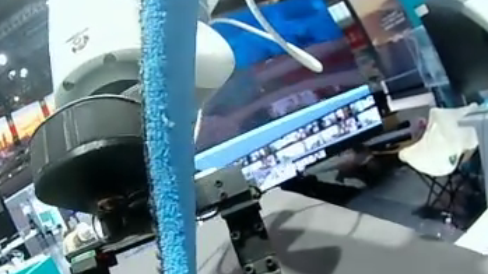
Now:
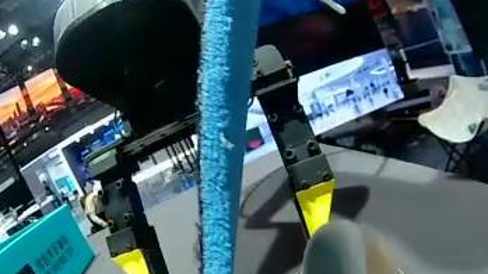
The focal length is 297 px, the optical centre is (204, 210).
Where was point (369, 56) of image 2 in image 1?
[350, 92]
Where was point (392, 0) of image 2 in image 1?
[372, 32]
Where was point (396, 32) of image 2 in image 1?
[376, 64]
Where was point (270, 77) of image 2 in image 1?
[234, 199]
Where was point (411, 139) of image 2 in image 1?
[393, 170]
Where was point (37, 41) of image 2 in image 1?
[24, 72]
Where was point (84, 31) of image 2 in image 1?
[58, 174]
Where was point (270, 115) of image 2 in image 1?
[233, 233]
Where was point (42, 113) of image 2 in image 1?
[28, 146]
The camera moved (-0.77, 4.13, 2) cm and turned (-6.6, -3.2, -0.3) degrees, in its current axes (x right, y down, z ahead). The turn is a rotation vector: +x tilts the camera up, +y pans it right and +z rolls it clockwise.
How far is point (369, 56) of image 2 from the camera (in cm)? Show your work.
In image 1: (350, 92)
Lens distortion: too large to triangulate
Estimated depth ≈ 229.4 cm
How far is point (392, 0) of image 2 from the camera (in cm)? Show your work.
In image 1: (372, 32)
Lens distortion: too large to triangulate
Estimated depth ≈ 279.8 cm
